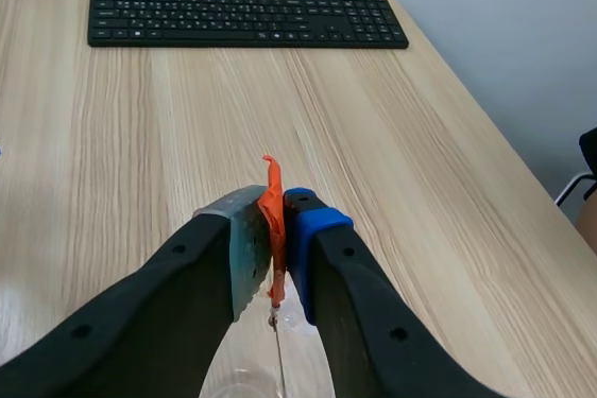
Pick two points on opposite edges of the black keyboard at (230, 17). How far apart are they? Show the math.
Physical size ≈ 41.2 cm
Edges: (89, 15), (397, 21)
Size in the image = sqrt((397 - 89)^2 + (21 - 15)^2) = 308 px
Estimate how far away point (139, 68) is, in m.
0.471
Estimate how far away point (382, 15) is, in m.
0.616
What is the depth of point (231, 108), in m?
0.457
